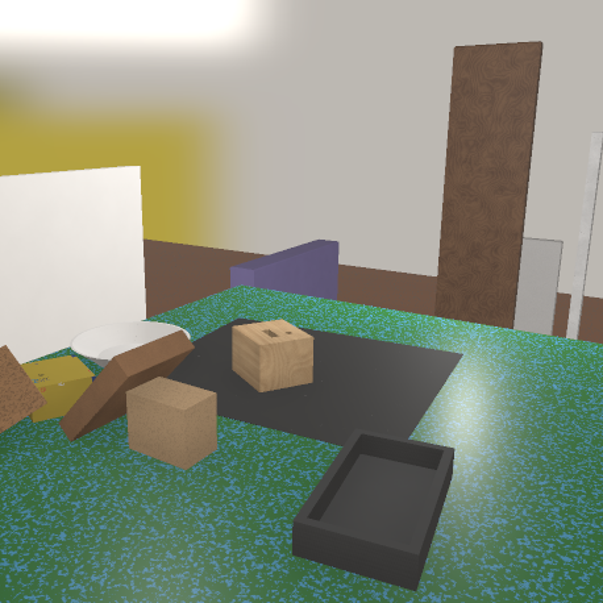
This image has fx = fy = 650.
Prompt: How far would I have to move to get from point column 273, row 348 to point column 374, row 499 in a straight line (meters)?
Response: 0.234 m

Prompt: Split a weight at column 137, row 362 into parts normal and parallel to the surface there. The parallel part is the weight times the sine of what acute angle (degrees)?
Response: 45 degrees

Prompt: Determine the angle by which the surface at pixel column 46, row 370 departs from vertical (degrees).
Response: 90 degrees

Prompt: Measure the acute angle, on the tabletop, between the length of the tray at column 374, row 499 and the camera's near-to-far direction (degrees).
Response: 20 degrees

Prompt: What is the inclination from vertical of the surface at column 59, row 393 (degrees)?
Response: 0 degrees

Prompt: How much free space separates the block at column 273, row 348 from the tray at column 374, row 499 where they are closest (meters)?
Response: 0.156 m

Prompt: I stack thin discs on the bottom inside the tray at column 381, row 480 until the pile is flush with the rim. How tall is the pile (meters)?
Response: 0.019 m

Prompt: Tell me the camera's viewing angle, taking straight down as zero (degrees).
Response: 74 degrees

